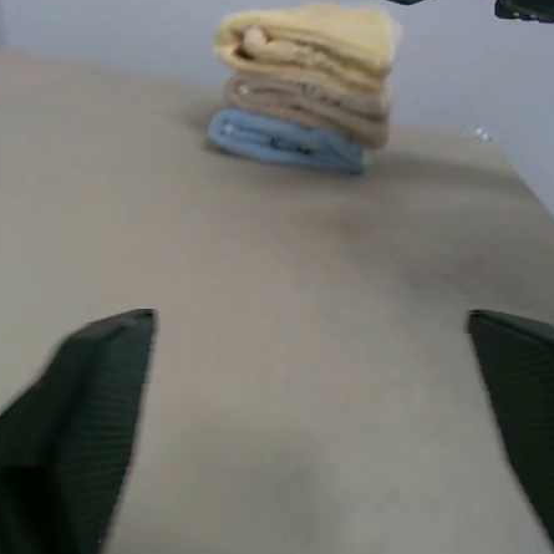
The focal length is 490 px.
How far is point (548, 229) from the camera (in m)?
0.394
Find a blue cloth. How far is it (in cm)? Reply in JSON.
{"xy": [288, 140], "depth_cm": 43.2}
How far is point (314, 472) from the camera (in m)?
0.167
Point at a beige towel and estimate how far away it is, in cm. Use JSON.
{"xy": [301, 100], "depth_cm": 41.7}
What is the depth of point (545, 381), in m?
0.076
